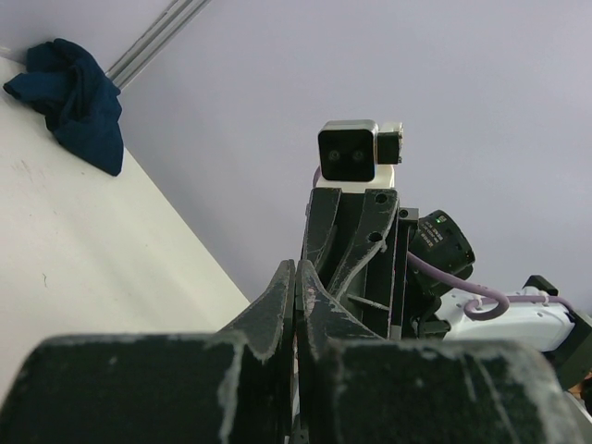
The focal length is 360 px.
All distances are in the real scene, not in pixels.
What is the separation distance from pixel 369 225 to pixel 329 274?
39 mm

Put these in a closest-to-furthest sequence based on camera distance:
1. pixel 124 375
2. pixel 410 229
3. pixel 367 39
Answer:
pixel 124 375 < pixel 410 229 < pixel 367 39

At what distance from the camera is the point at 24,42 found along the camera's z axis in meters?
0.577

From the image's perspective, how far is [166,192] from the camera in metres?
0.786

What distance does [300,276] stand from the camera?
12.3 cm

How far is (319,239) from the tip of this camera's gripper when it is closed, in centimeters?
6.9

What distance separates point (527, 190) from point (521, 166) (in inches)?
1.85

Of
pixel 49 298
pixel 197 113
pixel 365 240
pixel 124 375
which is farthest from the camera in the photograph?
pixel 197 113

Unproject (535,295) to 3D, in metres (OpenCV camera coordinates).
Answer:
(0.268, 0.085, 0.410)

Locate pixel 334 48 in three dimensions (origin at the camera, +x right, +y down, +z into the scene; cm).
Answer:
(6.4, -34.1, 70.9)

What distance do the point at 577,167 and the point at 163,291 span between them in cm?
77.2

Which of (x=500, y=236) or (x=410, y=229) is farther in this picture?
(x=500, y=236)

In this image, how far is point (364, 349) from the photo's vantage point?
0.033m

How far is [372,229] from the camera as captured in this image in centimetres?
21.4

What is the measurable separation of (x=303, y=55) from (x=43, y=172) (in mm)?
501

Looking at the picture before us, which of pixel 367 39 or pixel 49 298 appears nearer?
pixel 49 298

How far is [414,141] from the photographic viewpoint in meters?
0.712

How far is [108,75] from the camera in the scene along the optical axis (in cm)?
76.1

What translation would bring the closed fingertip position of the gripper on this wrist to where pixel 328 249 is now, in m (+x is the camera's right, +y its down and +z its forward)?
(0.018, -0.003, 0.064)

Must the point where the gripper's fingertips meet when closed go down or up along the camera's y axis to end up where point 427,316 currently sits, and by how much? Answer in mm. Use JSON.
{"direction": "down", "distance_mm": 69}

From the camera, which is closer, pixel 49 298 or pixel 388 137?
pixel 388 137

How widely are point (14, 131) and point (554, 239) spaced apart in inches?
36.42

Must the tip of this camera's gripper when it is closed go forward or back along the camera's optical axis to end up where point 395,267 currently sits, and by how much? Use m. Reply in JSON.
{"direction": "forward", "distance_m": 0.089}

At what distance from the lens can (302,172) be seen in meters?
0.745

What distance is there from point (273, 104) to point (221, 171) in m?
0.177

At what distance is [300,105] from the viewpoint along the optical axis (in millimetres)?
730

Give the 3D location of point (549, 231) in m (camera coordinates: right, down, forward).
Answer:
(0.487, 0.020, 0.701)
